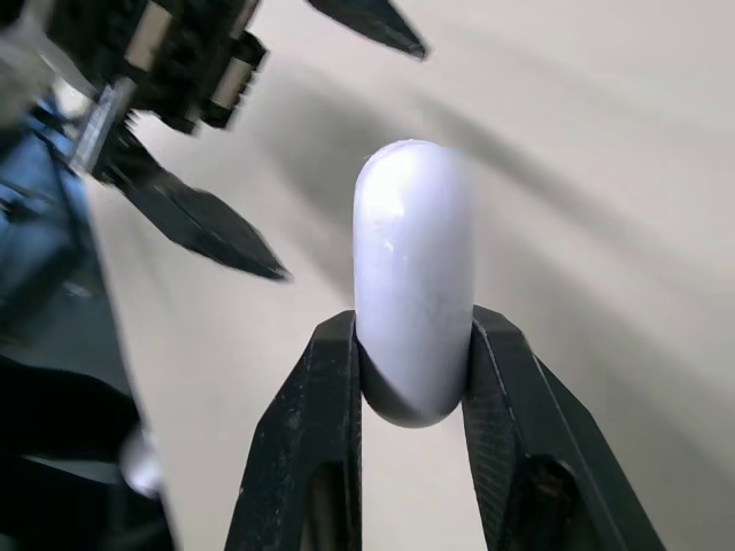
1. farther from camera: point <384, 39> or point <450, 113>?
It would be point <450, 113>.
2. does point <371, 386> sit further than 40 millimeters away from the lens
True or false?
True
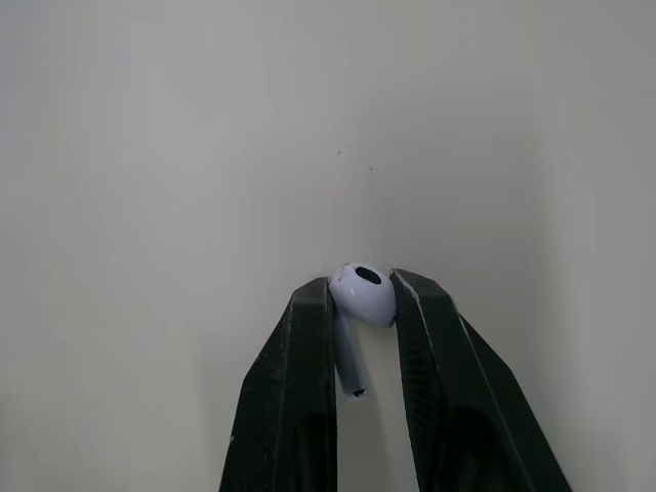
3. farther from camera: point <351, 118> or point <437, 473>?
It would be point <351, 118>.
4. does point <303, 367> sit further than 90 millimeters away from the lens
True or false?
False
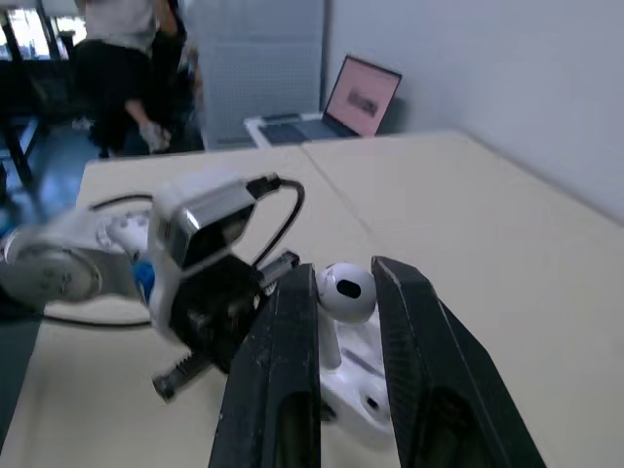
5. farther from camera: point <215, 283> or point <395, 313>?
It would be point <215, 283>.
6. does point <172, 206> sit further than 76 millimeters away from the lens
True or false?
True
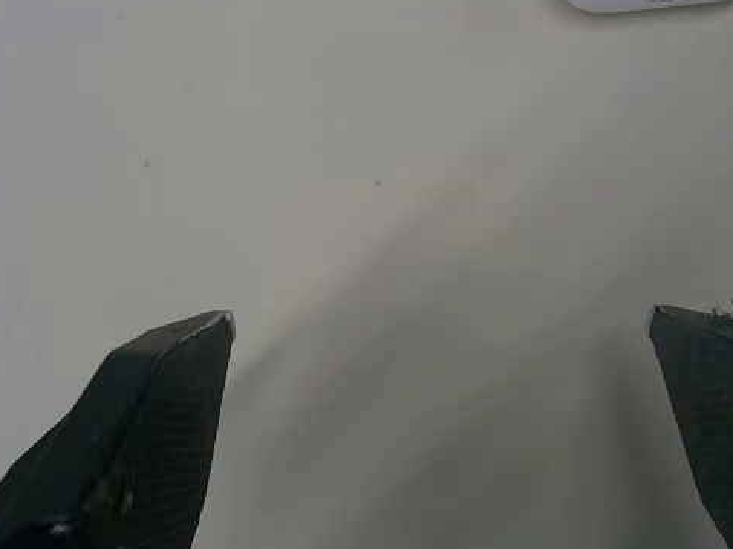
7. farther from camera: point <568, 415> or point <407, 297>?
It would be point <407, 297>.
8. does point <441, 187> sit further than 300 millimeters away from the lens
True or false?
False
